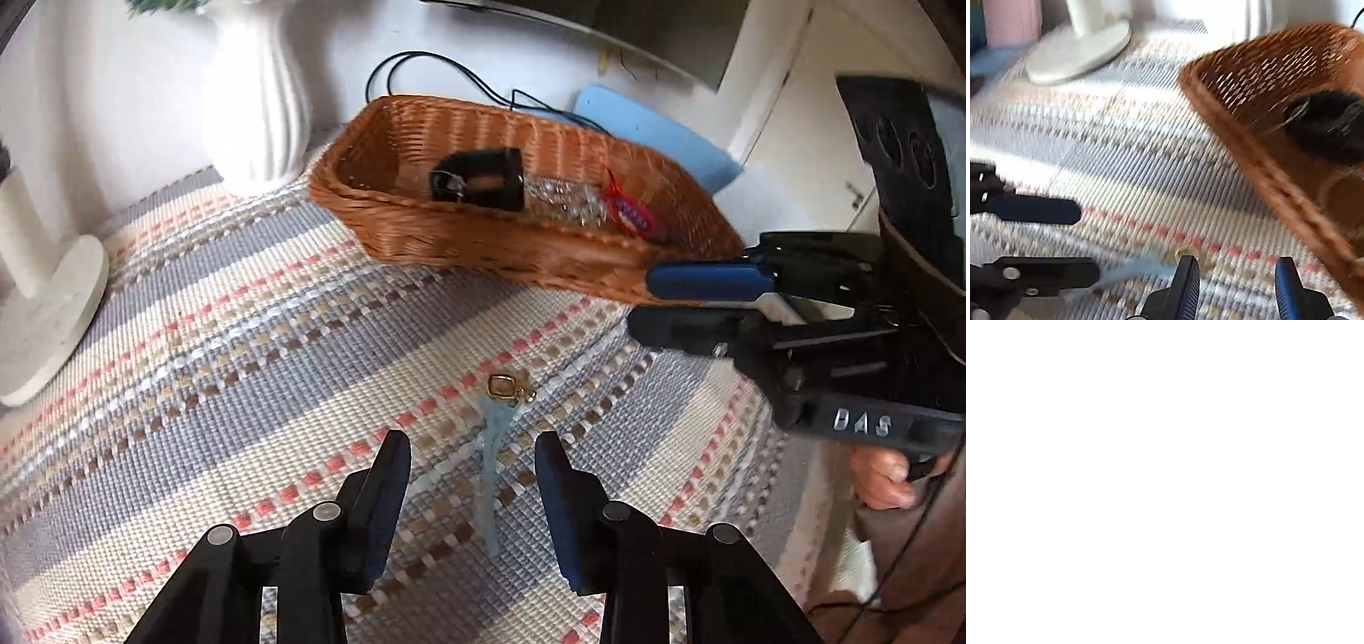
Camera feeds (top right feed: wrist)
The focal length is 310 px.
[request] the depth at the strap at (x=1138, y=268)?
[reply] 19.9 centimeters.
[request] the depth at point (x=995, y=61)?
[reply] 51.7 centimeters.
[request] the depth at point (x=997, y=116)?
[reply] 36.7 centimeters.
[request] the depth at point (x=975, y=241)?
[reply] 24.0 centimeters.
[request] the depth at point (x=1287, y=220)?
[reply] 13.6 centimeters.
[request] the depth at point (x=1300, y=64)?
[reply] 26.1 centimeters.
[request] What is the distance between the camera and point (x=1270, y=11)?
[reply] 28.6 centimeters.
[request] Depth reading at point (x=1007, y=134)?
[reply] 33.3 centimeters.
